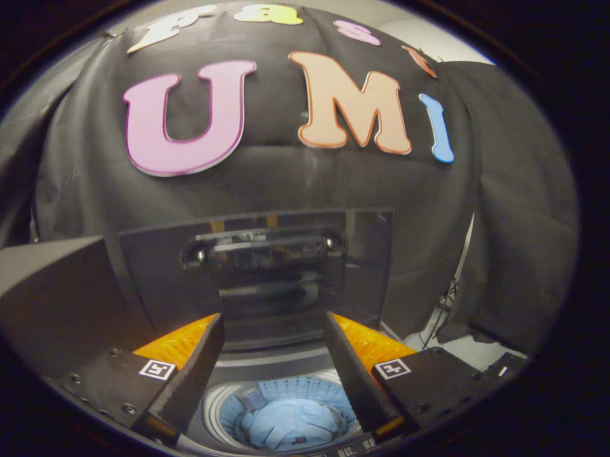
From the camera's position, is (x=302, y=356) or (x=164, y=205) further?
(x=164, y=205)

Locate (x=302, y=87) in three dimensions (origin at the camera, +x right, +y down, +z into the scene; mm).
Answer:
(8, -356, 355)

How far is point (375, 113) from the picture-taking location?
41.8 cm

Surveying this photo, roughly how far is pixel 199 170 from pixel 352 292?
1.177 ft

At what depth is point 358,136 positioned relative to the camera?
42.0cm

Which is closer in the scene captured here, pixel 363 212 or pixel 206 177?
pixel 363 212

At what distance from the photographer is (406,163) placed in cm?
48.3

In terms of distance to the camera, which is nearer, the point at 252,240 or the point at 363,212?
the point at 252,240

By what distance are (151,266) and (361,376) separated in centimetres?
23.3

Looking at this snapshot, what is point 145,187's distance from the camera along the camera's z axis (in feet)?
1.052

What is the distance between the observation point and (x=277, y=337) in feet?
0.831

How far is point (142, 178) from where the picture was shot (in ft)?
1.028

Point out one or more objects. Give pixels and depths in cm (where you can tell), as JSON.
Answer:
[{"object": "washer", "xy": [275, 365], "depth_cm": 22.7}, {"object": "lid", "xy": [157, 279], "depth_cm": 19.0}, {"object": "drum", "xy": [215, 406]}, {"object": "clothes", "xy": [293, 426]}]

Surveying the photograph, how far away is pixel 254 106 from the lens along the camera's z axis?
340 mm

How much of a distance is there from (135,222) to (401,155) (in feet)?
2.144

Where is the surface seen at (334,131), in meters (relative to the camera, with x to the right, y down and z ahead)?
(0.069, -0.238, 0.401)

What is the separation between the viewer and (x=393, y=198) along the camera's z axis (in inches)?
19.45

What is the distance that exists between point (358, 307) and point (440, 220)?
1.648 ft
